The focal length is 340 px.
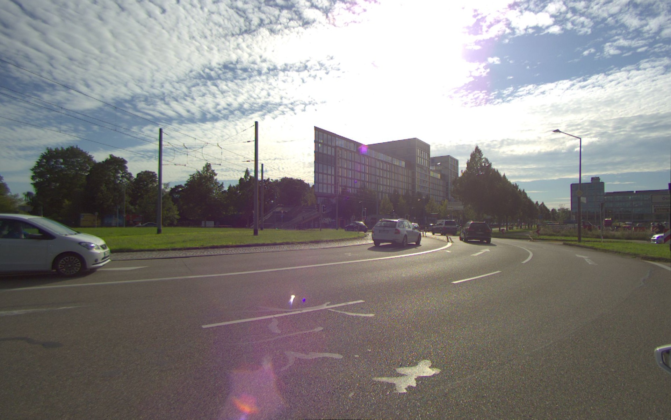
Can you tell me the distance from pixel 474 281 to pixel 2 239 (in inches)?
424

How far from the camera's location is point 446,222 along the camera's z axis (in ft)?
145

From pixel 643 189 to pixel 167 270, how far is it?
22.7 m

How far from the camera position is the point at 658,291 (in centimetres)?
739

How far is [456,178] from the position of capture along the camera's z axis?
64012 millimetres

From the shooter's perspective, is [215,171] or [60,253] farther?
[215,171]

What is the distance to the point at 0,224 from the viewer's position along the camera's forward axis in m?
7.90

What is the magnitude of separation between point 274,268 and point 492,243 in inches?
638

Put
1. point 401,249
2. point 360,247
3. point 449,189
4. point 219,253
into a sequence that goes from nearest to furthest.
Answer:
point 219,253
point 401,249
point 360,247
point 449,189

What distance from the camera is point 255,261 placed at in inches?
429

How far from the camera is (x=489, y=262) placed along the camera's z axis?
1145 cm

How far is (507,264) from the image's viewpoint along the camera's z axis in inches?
443

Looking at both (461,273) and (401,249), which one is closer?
(461,273)

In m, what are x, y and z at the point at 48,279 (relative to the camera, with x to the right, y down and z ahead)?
(-6.39, 1.41, 7.58)

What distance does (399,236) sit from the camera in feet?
59.5

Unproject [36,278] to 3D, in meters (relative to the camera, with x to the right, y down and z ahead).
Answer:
(-6.61, 1.40, 7.55)

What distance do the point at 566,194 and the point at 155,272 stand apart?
91.6 ft

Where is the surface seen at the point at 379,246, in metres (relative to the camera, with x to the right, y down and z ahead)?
(2.00, 1.60, 16.65)

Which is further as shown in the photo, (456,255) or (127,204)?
(127,204)

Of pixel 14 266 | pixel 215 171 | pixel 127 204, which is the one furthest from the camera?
pixel 127 204

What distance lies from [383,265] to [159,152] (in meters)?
25.9

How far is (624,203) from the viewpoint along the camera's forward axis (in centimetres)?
1911

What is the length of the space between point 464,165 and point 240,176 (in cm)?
4468
